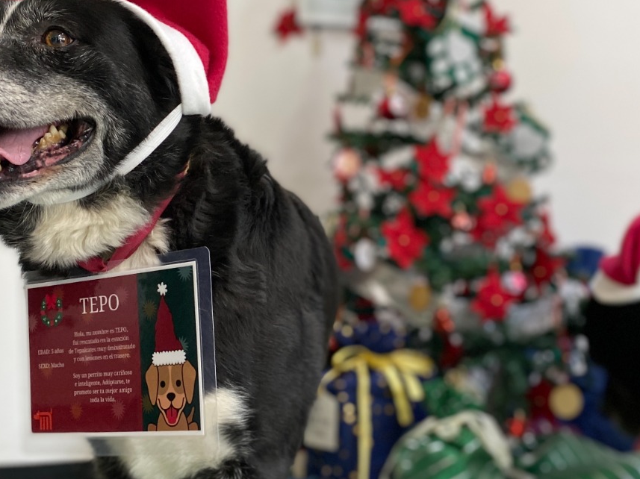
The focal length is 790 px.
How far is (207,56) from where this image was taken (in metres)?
0.88

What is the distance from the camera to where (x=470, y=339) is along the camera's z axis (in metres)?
2.19

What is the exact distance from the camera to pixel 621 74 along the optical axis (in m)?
2.92

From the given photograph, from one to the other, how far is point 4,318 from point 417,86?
1550 millimetres

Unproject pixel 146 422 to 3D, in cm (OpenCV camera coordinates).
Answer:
(-17, 18, 80)

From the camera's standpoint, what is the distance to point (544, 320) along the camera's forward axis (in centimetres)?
220

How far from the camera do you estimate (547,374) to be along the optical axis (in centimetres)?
225

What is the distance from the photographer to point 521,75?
114 inches

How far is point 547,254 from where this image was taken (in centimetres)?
223

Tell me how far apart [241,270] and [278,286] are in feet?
0.18

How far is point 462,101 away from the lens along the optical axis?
230 centimetres

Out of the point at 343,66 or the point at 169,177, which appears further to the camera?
the point at 343,66

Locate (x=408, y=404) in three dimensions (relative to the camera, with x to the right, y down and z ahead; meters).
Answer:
(0.20, 0.38, 1.83)

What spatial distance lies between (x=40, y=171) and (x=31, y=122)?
5 centimetres

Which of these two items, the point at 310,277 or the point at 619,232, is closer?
the point at 310,277

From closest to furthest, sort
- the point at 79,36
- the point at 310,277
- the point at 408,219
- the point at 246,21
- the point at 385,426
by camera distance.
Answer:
the point at 79,36 → the point at 310,277 → the point at 385,426 → the point at 408,219 → the point at 246,21

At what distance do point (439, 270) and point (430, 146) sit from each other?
350 millimetres

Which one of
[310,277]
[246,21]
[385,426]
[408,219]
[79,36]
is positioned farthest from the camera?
[246,21]

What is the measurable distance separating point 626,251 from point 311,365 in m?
0.66

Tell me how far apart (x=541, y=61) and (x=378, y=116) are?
953 millimetres

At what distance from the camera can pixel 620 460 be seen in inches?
68.4

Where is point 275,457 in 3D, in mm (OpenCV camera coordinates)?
(-50, 245, 899)

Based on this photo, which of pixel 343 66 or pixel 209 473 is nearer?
pixel 209 473
